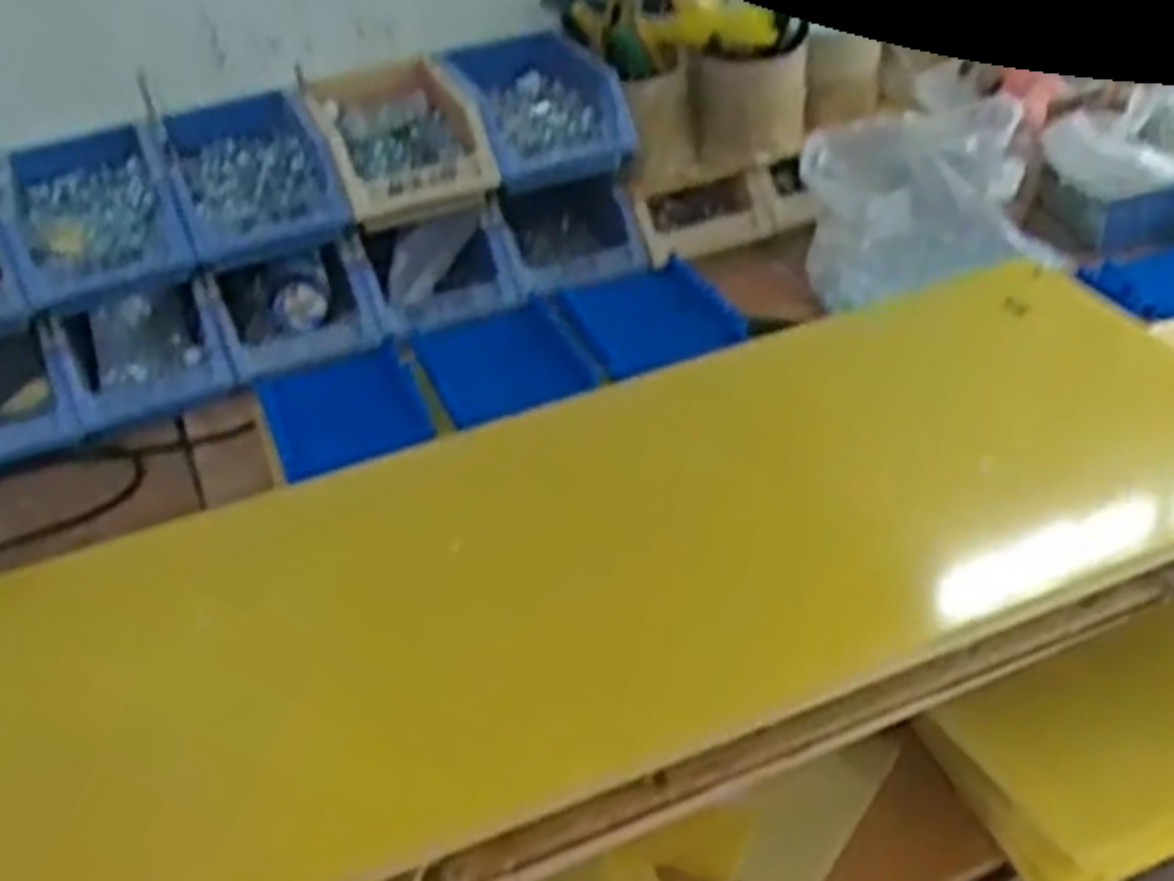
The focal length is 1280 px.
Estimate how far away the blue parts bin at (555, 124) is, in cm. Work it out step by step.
Endpoints: (441, 54), (632, 155)
Real span ~ 19.4 cm
Span in pixels = sqrt((632 - 441)**2 + (155 - 54)**2) = 216 px
Distance = focal length * real span / span in pixels = 1280 * 19.4 / 216 = 115.0 cm
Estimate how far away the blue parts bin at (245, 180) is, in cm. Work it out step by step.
Endpoints: (226, 101), (279, 256)
Real span ~ 14.1 cm
Span in pixels = sqrt((279 - 226)**2 + (256 - 101)**2) = 164 px
Distance = focal length * real span / span in pixels = 1280 * 14.1 / 164 = 110.0 cm
